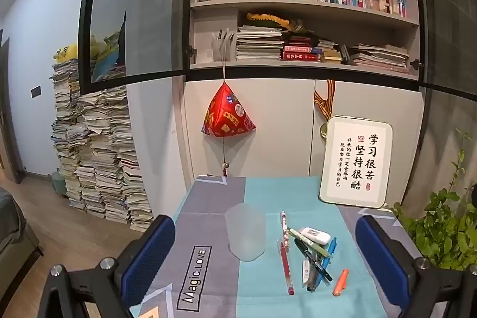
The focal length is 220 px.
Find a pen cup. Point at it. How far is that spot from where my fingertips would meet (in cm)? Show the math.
Where the fingertips would meet: pixel (267, 211), depth ~ 13.1 cm
Pen cup: pixel (246, 224), depth ~ 36.8 cm
Forward = object depth - fingertip depth = 36.8 - 13.1 = 23.7 cm
Right of the fingertips ~ -3.8 cm
Down from the fingertips ~ 8.8 cm
Straight-line distance = sqrt(forward**2 + right**2 + down**2) = sqrt(23.7**2 + (-3.8)**2 + 8.8**2) = 25.6 cm
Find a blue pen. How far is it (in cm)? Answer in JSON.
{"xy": [334, 241], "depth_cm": 42.9}
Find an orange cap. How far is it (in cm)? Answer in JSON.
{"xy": [341, 282], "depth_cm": 32.2}
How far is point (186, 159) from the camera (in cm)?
90.3
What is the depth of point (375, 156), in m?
0.543
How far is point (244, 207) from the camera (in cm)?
41.0
